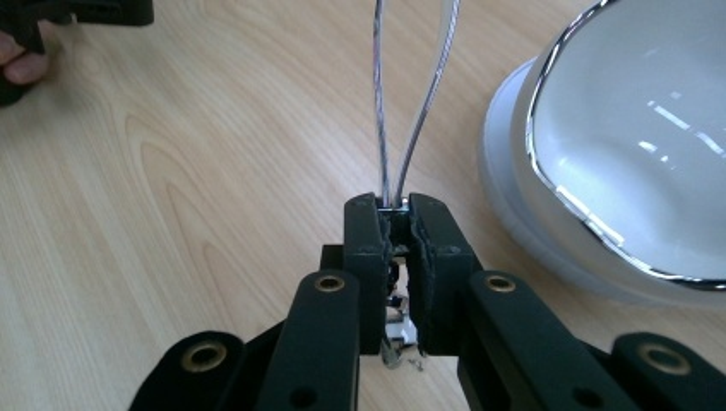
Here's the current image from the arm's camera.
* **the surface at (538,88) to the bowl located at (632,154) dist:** 0.09 metres
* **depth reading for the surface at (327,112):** 0.25 metres
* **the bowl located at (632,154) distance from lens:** 0.20 metres
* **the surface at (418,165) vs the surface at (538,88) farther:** the surface at (418,165)
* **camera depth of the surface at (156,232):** 0.22 metres
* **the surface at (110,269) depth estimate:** 0.21 metres
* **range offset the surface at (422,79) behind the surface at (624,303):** 0.07 metres
